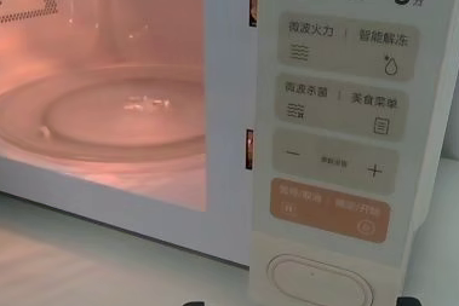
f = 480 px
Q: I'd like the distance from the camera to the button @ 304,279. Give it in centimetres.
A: The button @ 304,279 sits about 25.2 centimetres away.
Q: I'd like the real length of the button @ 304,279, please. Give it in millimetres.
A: It's 56 millimetres long.
